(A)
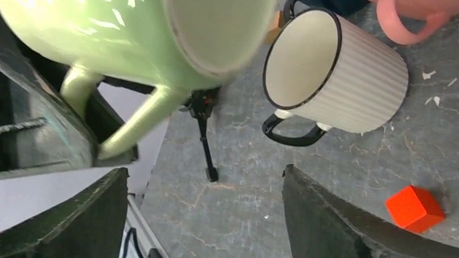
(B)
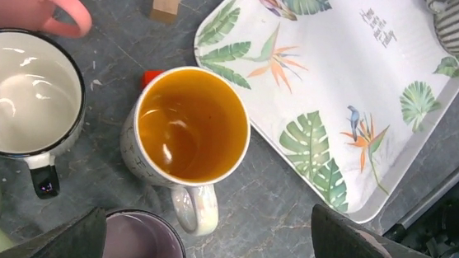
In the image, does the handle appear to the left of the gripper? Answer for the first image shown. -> No
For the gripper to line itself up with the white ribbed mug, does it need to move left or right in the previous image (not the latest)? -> right
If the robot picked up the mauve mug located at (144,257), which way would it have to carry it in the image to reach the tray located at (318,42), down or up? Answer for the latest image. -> up
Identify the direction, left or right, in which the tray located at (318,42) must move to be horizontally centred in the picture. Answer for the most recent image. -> left
